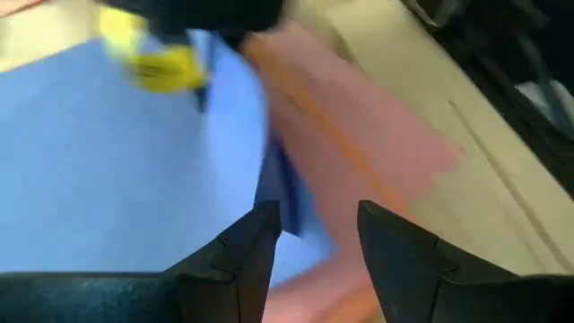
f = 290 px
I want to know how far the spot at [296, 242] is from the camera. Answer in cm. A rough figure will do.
It's 15 cm away.
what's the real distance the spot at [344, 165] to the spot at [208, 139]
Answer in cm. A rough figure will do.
It's about 8 cm.
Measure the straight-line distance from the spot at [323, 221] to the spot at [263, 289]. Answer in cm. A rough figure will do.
I get 7 cm.
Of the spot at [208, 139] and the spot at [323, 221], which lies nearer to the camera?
That would be the spot at [323, 221].
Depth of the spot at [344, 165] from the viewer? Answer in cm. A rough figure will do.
Looks like 16 cm.
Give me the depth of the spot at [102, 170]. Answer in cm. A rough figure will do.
Roughly 18 cm.
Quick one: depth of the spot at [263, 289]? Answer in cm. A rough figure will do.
Looks like 8 cm.
